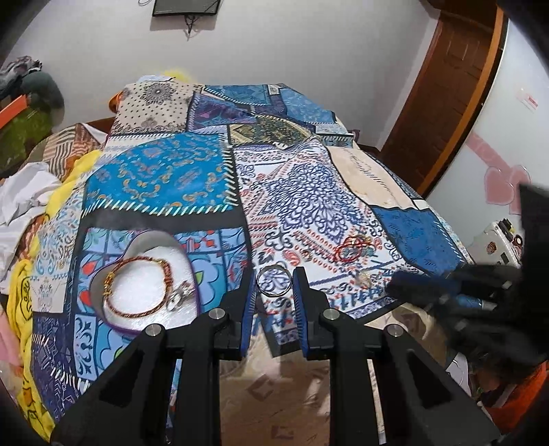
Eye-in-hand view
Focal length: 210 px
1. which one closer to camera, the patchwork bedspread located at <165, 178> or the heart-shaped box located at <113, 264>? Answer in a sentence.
Of the heart-shaped box located at <113, 264> and the patchwork bedspread located at <165, 178>, the one nearer the lens is the heart-shaped box.
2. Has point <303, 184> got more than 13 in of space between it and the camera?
no
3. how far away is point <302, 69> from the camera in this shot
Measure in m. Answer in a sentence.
Point <302, 69> has a depth from the camera of 1.264 m.
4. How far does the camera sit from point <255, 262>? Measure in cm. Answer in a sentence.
Point <255, 262> sits 17.4 cm from the camera.
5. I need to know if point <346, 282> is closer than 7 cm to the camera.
no
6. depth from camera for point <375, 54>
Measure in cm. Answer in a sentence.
The distance between the lens and point <375, 54> is 121.5 cm.
